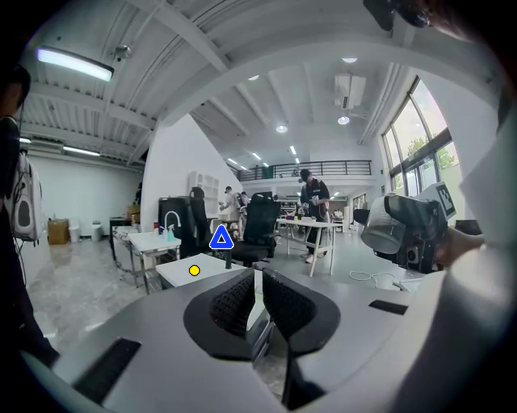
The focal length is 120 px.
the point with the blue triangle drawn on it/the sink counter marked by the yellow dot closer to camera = sink counter marked by the yellow dot
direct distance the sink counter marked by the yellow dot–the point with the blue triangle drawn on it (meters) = 1.12
